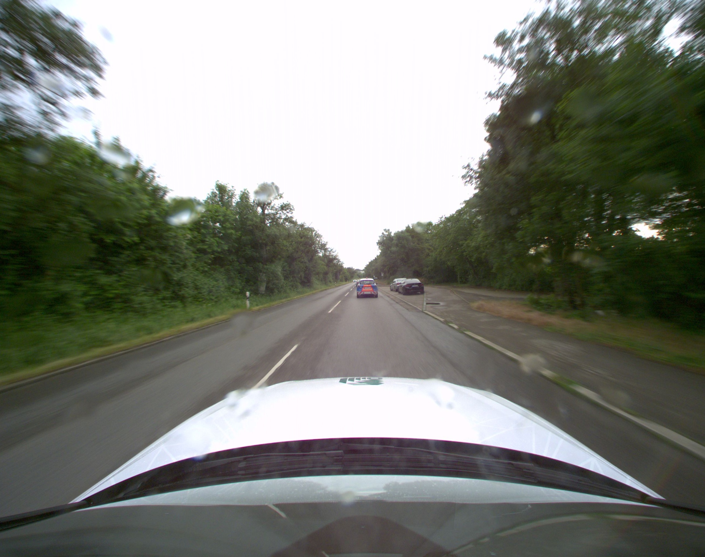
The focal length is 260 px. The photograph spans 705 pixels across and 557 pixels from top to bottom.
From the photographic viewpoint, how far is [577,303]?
1078cm

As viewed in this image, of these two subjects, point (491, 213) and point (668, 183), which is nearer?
point (668, 183)

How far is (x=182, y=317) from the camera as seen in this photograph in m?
11.7

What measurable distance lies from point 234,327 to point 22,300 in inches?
229

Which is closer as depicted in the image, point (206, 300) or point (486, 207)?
point (486, 207)

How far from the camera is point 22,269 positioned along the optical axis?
7333 millimetres

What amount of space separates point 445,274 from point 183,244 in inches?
1930

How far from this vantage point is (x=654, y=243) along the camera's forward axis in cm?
649

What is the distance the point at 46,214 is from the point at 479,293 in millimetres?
25200

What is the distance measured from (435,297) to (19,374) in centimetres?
1797

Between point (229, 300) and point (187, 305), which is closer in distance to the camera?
point (187, 305)

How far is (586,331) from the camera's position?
6.03 meters

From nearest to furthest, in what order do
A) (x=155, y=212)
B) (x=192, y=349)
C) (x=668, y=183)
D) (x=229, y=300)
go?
(x=668, y=183)
(x=192, y=349)
(x=155, y=212)
(x=229, y=300)

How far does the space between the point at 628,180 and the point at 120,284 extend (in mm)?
15843

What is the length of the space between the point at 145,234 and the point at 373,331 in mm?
11991

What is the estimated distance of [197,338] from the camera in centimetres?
797

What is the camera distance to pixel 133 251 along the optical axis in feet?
39.4

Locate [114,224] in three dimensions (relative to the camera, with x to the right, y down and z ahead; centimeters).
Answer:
(-1035, -219, 1121)

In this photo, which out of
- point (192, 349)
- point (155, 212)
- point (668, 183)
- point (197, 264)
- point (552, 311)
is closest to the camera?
point (668, 183)

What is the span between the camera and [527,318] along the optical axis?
815 centimetres

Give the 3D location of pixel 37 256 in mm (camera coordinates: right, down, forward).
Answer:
(-9200, -566, 7575)

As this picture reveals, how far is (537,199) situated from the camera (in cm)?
838

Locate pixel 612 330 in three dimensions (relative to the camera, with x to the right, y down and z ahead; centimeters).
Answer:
(534, 110, 551)
